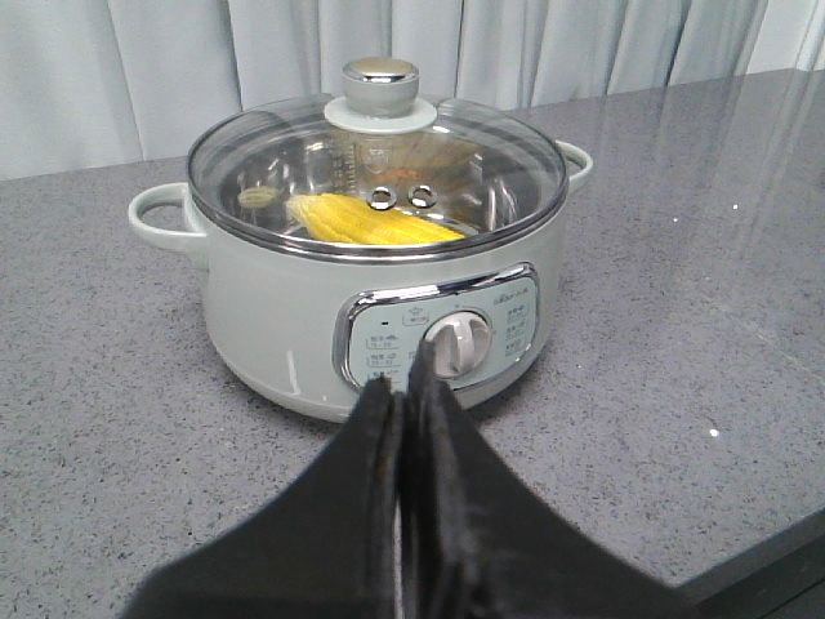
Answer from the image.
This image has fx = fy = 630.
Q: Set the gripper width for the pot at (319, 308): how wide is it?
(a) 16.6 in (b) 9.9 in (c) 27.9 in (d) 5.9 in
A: (b) 9.9 in
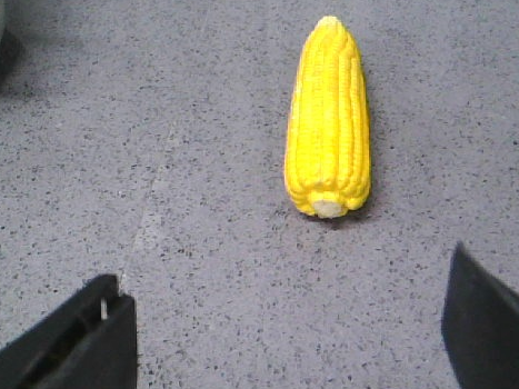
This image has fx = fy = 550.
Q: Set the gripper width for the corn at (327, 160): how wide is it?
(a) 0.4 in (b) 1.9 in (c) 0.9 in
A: (b) 1.9 in
